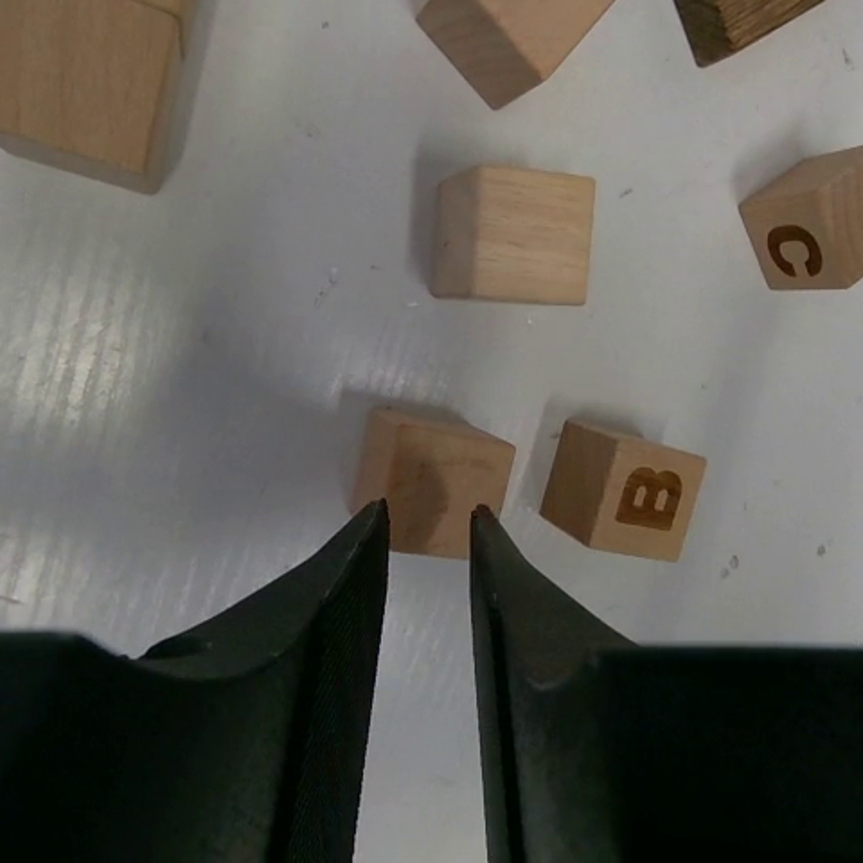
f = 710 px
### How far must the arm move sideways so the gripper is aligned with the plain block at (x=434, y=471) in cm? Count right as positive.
0.1

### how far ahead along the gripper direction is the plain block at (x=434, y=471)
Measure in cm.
1.5

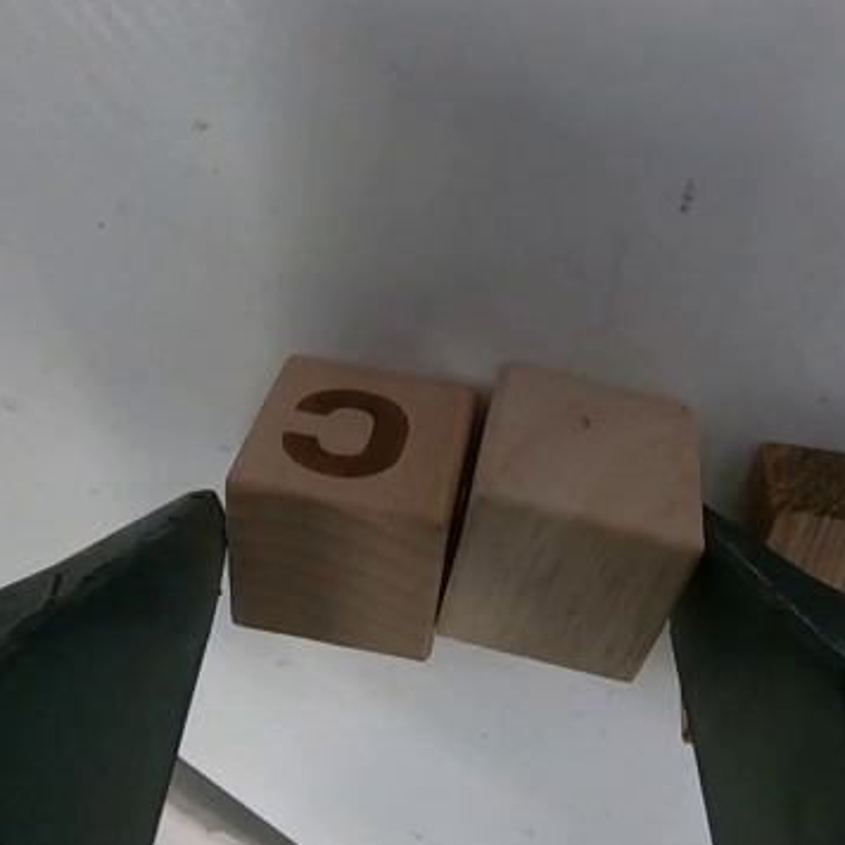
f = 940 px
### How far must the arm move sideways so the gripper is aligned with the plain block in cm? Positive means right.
1.8

